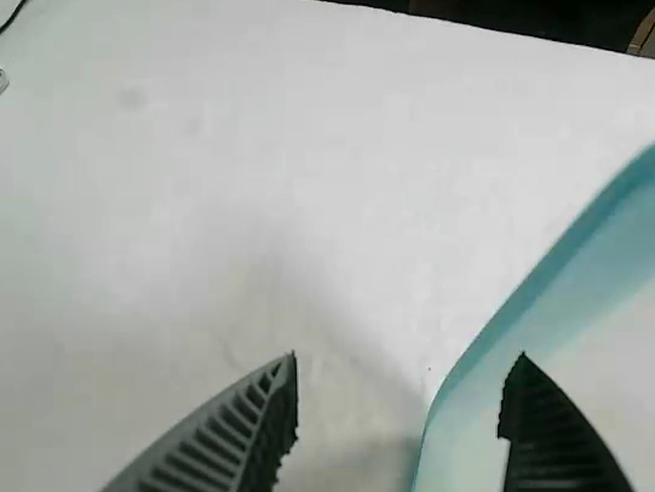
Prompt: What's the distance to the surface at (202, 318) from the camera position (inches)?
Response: About 12 inches from the camera.

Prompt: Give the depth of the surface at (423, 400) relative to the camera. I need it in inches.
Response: Around 11 inches.

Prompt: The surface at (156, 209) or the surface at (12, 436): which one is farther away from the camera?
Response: The surface at (156, 209) sits farther back.

